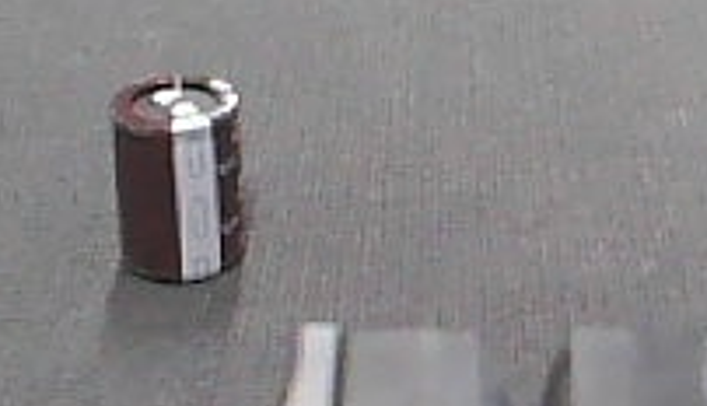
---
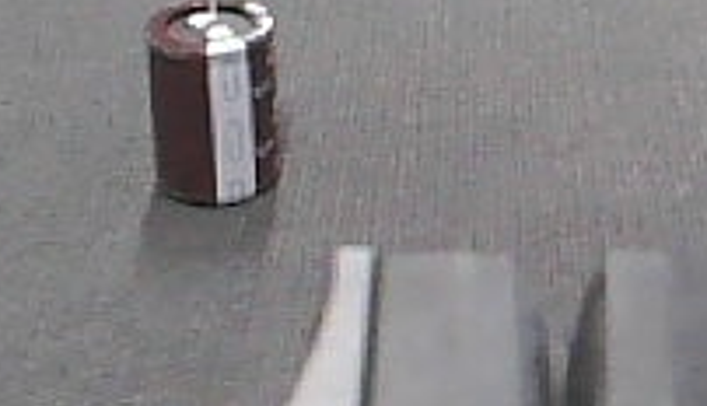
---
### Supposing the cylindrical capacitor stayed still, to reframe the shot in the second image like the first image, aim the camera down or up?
Up

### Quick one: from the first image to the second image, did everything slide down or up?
Up

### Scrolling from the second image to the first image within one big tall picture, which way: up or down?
Up

